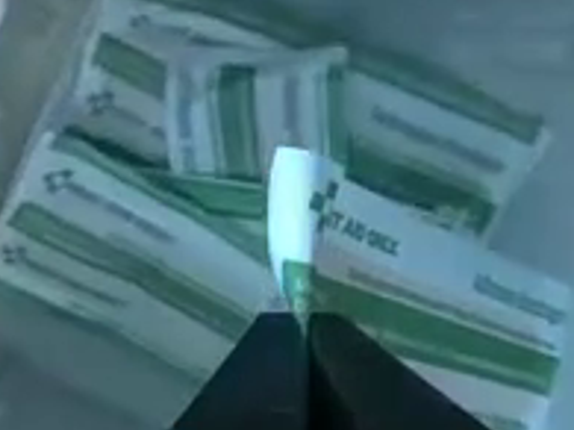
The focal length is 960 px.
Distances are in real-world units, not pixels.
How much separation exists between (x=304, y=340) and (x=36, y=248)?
0.107m

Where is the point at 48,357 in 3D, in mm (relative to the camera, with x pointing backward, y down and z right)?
(-203, 31, -51)

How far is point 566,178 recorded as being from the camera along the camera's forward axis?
0.192m

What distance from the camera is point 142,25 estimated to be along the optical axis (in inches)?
7.01

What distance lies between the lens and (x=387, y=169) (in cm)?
18.7

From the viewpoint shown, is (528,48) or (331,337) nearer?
(331,337)

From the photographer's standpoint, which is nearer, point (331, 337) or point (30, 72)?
point (331, 337)

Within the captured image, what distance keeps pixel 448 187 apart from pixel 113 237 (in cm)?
6.7

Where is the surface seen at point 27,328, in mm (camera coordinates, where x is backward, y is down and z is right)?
(-197, 24, -54)

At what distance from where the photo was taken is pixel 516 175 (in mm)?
190

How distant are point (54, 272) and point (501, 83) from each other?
9.5cm

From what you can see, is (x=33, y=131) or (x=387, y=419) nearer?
(x=387, y=419)

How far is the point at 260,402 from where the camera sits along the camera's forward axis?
0.264 ft

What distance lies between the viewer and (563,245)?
0.197 metres

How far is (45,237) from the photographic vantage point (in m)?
0.189

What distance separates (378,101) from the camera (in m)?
0.183

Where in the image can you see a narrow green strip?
(289, 213)

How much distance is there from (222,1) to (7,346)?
0.283 feet
